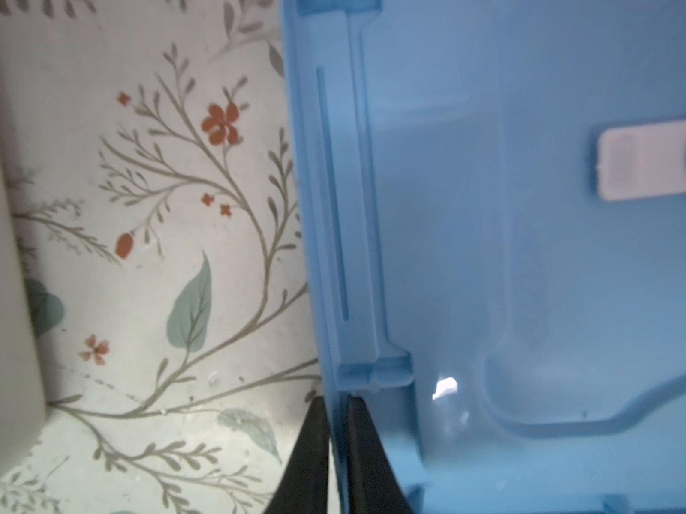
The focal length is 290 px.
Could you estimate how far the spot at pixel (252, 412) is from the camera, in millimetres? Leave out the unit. 104
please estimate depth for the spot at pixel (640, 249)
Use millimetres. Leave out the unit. 90
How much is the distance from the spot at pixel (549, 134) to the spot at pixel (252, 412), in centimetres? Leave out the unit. 12.9
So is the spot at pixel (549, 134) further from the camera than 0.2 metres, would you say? no
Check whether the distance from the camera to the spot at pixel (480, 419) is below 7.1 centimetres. no
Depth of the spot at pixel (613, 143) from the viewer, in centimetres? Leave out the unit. 8.4
